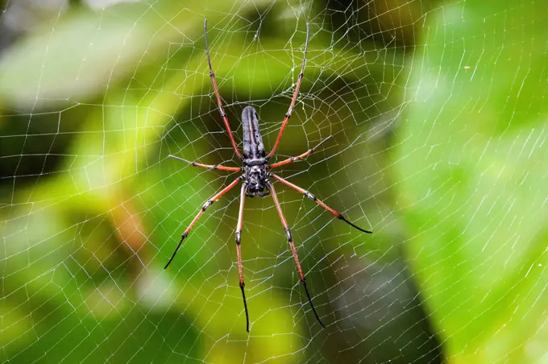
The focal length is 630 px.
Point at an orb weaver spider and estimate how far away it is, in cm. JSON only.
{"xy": [259, 174], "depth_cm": 29.4}
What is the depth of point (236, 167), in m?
0.296
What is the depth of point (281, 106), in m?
0.286
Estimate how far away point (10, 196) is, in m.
0.263
